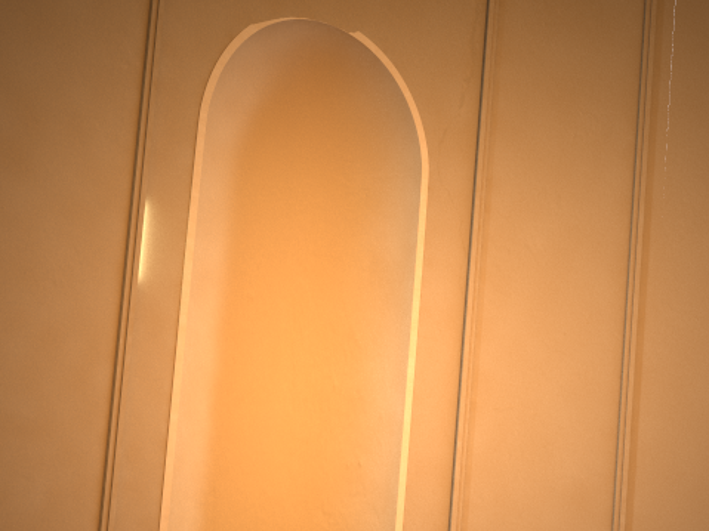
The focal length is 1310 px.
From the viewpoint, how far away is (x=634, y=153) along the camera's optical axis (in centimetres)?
530

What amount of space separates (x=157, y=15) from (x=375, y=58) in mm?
919

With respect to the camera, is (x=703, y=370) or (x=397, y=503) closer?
(x=397, y=503)

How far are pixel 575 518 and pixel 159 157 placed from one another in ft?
6.81

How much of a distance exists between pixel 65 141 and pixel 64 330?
595 mm

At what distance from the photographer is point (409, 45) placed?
200 inches

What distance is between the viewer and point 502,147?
17.0 ft

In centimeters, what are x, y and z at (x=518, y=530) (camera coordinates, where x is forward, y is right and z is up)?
(492, 63, -101)

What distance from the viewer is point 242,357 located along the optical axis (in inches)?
200

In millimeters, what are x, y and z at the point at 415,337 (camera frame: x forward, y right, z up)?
(4909, 227, -272)

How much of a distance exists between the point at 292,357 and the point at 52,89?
1.49 m

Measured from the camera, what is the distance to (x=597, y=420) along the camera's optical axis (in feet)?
16.6

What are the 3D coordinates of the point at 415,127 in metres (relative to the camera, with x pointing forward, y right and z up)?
(5.05, 0.23, 0.52)

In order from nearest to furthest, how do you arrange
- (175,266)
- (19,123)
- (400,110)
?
(19,123)
(175,266)
(400,110)

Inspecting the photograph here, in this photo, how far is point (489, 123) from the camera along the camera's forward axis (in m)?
5.15

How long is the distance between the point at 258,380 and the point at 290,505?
50 centimetres

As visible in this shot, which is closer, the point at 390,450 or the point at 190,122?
the point at 190,122

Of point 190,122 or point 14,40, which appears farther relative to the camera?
point 190,122

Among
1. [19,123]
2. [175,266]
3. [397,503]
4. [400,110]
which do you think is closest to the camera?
[19,123]

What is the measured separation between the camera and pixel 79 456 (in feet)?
13.5

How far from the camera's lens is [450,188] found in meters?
5.06

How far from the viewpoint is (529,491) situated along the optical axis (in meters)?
4.96

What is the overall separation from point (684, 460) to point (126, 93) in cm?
252
